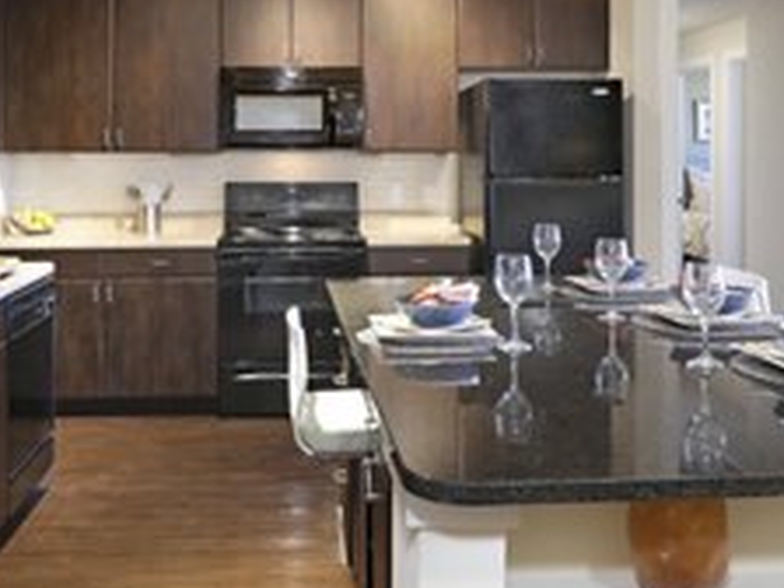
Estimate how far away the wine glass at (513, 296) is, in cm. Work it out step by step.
Edges: (514, 253), (507, 353)
Physical span ~ 23.5 cm
Span in pixels = sqrt((514 - 507)**2 + (353 - 253)**2) = 100 px
Focal length ~ 1020 px
Depth = focal length * physical span / span in pixels = 1020 * 23.5 / 100 = 239.7 cm
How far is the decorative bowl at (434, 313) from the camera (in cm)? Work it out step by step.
Edges: (404, 313), (473, 313)
Physical span ~ 15.7 cm
Span in pixels = 473 - 404 = 69 px
Depth = focal length * physical span / span in pixels = 1020 * 15.7 / 69 = 232.1 cm
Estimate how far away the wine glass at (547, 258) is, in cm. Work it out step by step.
Edges: (545, 221), (545, 296)
Physical span ~ 20.7 cm
Span in pixels = 296 - 221 = 75 px
Depth = focal length * physical span / span in pixels = 1020 * 20.7 / 75 = 281.5 cm
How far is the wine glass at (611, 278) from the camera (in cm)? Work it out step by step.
Edges: (614, 238), (610, 324)
Physical span ~ 25.3 cm
Span in pixels = sqrt((614 - 610)**2 + (324 - 238)**2) = 86 px
Depth = focal length * physical span / span in pixels = 1020 * 25.3 / 86 = 300.1 cm
